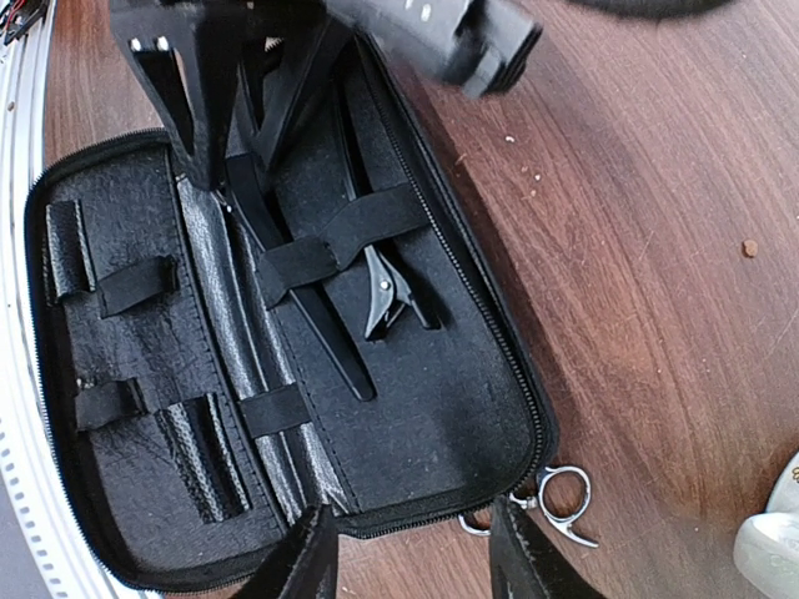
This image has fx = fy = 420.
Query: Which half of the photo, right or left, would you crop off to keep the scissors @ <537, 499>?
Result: Left.
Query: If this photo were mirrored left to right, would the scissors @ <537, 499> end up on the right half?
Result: No.
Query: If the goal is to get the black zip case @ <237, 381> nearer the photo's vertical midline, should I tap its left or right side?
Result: Left.
